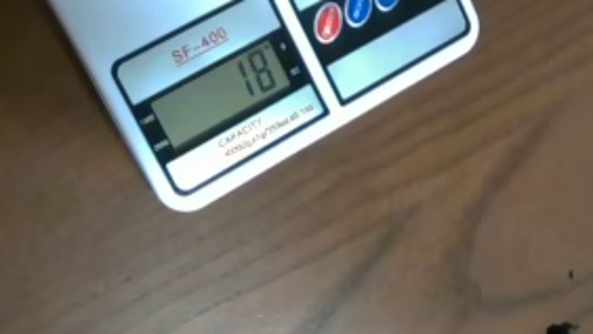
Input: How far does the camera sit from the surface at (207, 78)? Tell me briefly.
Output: Roughly 9.9 in from the viewpoint.
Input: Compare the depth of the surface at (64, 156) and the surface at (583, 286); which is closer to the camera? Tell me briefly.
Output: The surface at (64, 156) is nearer.
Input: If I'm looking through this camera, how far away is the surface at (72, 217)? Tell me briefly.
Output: 9.9 in or so.
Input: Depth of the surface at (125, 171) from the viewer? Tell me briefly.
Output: It's 10.2 in away.
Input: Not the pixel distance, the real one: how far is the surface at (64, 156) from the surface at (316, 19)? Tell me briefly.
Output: 4.3 in or so.
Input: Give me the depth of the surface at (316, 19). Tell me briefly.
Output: 10.4 in, roughly.
